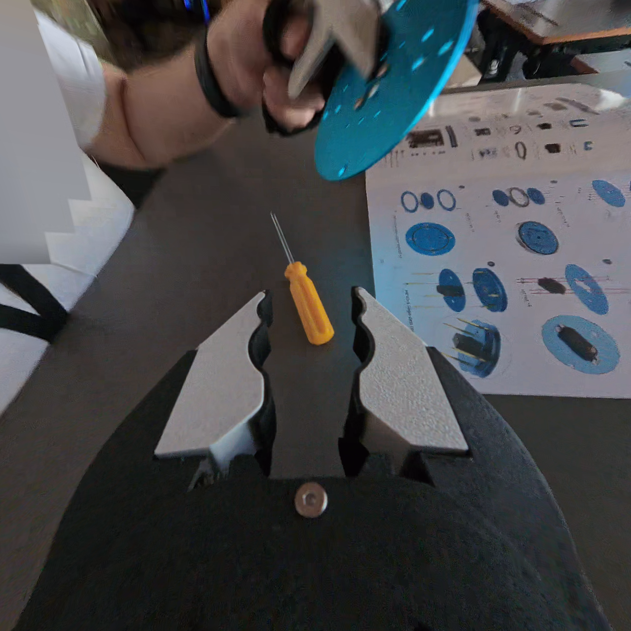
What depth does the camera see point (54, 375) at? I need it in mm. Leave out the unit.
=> 186
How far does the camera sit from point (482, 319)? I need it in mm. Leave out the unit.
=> 180
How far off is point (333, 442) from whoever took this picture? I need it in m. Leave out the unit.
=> 0.149
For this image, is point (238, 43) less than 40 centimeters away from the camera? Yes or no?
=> yes
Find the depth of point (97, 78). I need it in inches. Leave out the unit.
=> 10.8
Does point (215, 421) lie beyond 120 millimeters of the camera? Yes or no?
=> no
